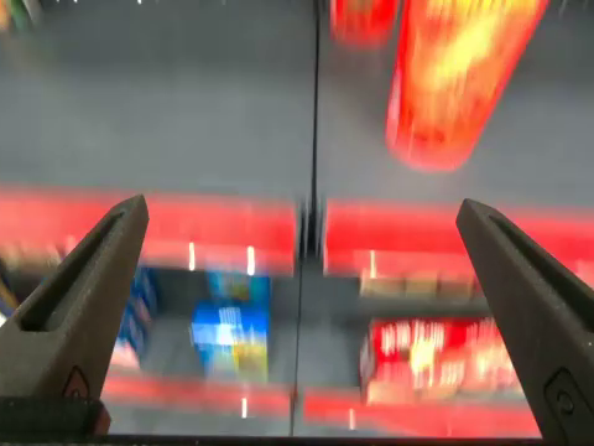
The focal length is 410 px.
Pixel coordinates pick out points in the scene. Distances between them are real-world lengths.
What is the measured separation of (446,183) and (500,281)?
0.580ft

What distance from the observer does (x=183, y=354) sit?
0.591m

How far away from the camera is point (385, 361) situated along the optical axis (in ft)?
1.627

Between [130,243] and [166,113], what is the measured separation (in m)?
0.237

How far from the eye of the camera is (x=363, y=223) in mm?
263

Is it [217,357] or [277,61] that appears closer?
[277,61]

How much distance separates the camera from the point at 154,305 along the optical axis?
625 mm

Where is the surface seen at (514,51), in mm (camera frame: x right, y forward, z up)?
(122, 232, 97)

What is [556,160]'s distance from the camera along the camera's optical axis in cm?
28.5

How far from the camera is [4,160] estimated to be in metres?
0.285

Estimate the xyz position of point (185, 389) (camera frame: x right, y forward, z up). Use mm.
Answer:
(-159, 565, -236)

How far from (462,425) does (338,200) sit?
1.532 feet

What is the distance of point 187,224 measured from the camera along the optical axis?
270mm

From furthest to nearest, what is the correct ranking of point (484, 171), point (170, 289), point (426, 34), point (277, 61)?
point (170, 289), point (277, 61), point (484, 171), point (426, 34)

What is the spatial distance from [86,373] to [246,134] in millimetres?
241

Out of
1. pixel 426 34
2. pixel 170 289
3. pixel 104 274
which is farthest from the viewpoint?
pixel 170 289

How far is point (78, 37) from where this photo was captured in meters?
0.392

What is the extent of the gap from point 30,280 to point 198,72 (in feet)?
1.636

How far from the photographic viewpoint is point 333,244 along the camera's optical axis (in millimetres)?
270

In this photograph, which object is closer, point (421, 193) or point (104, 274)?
point (104, 274)

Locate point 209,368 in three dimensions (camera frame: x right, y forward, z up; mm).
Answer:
(-124, 567, -206)

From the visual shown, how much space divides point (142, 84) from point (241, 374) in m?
0.414

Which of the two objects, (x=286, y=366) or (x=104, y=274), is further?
(x=286, y=366)
